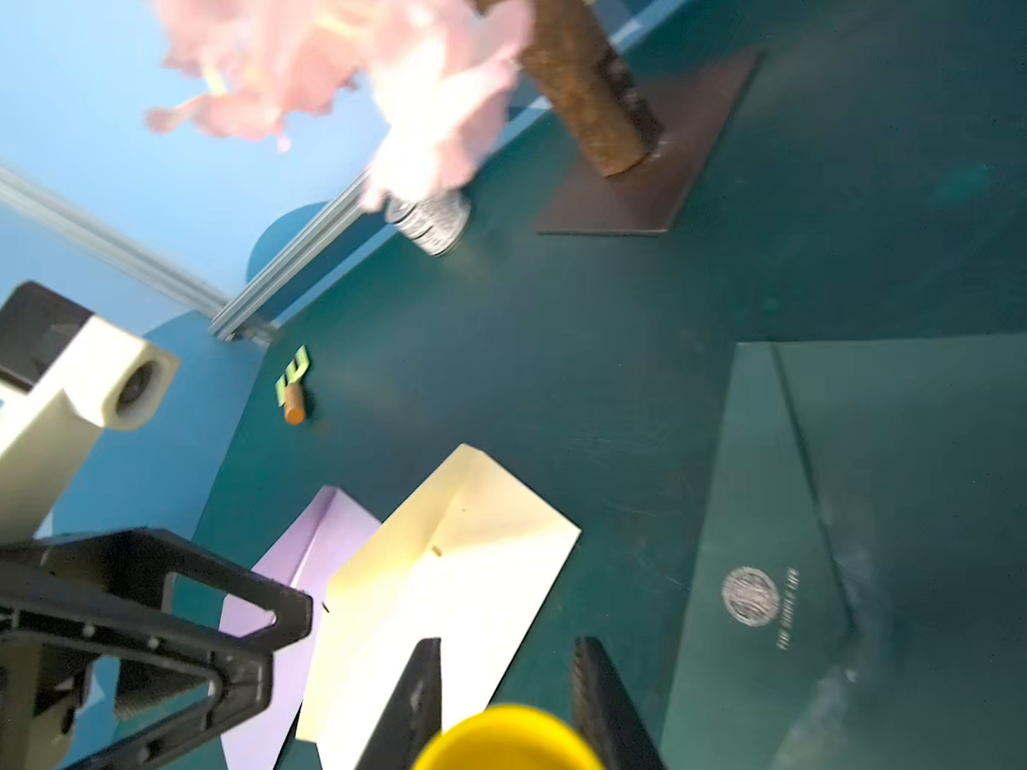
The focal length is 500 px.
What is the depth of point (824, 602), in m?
0.189
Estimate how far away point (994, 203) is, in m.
0.210
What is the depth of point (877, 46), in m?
0.284
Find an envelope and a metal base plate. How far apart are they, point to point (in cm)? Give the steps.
Envelope: pixel (455, 572), depth ≈ 32.7 cm
Metal base plate: pixel (632, 203), depth ≈ 36.8 cm
Difference across the image ≈ 27.3 cm
Depth difference = 36.8 - 32.7 = 4.1 cm
Straight-line distance = sqrt(difference across the image^2 + depth difference^2) = sqrt(27.3^2 + 4.1^2) = 27.6 cm
